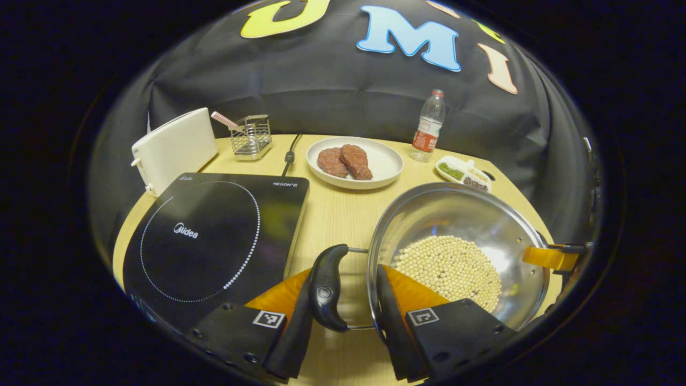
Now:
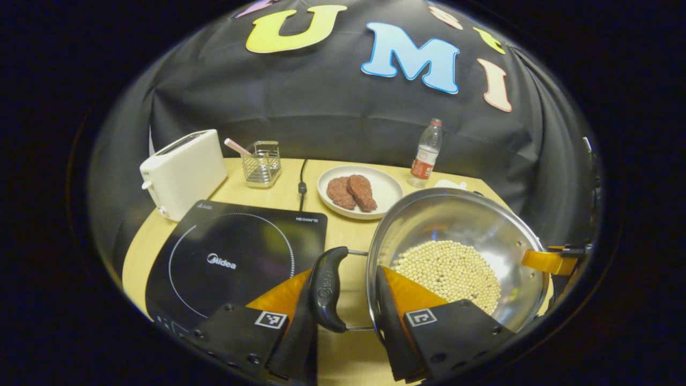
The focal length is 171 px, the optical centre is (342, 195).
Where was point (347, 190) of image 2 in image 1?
[339, 159]
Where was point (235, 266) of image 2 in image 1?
[197, 235]
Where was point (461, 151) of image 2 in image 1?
[466, 129]
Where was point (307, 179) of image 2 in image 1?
[297, 150]
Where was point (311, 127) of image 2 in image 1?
[305, 102]
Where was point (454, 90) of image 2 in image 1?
[456, 68]
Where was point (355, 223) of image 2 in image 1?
[345, 193]
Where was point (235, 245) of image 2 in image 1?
[209, 214]
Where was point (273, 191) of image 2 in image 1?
[261, 164]
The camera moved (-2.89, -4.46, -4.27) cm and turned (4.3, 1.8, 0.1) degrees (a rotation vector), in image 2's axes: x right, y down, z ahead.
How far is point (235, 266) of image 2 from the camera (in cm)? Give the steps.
Match in image 1: (197, 235)
Lens distortion: too large to triangulate
Depth by eye: about 17.4 cm
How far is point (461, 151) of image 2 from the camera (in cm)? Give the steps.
Match in image 1: (466, 129)
Lens distortion: too large to triangulate
Depth by eye: about 54.9 cm
